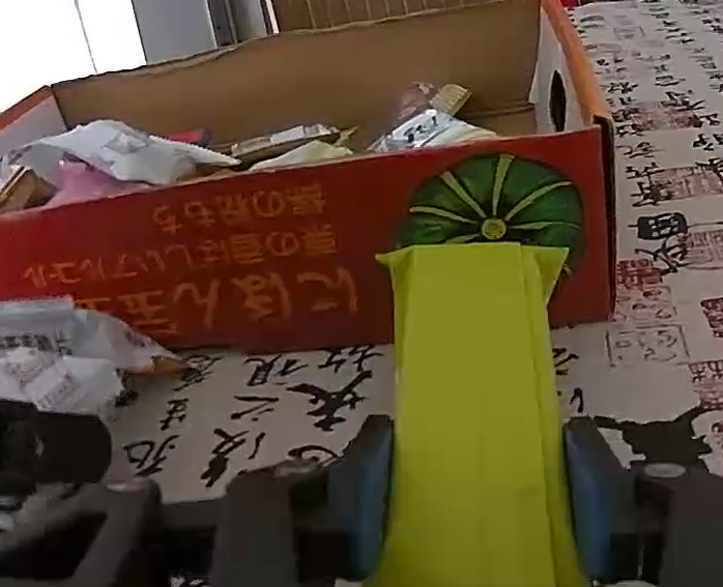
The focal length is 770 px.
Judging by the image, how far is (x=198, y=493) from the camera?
0.712 ft

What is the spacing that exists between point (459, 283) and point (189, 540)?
101 mm

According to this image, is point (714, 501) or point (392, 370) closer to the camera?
point (714, 501)

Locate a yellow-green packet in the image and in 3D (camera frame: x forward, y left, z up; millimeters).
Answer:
[478, 386], at (144, -22, -18)

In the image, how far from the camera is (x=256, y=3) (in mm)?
3856

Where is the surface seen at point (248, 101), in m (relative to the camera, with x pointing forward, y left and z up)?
(0.451, 0.070, 0.113)

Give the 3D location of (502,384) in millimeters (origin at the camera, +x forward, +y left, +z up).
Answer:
(144, -26, -17)

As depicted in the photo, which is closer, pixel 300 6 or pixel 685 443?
pixel 685 443

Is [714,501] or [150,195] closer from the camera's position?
[714,501]

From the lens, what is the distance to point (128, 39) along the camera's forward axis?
2730 mm

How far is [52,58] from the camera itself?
2788 mm

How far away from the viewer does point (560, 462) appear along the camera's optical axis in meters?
0.126

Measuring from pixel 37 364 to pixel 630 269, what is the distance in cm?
20.2

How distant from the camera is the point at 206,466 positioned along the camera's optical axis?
0.744ft

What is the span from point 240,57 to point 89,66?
2.663m

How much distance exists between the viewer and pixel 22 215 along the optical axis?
0.251 metres

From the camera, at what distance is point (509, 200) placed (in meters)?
0.224

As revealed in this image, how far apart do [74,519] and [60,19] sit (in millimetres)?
3047
